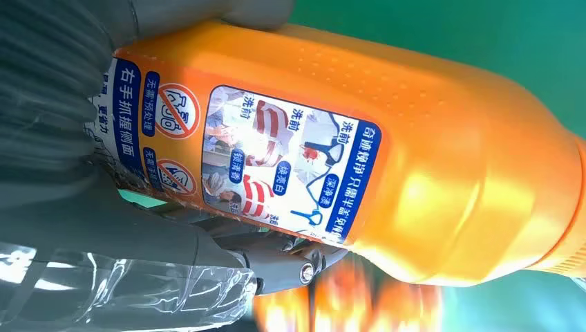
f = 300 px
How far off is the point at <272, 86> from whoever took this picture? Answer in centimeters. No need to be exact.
9 centimetres
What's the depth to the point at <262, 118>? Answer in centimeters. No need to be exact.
9 centimetres
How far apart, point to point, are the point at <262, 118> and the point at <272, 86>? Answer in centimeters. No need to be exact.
1 centimetre
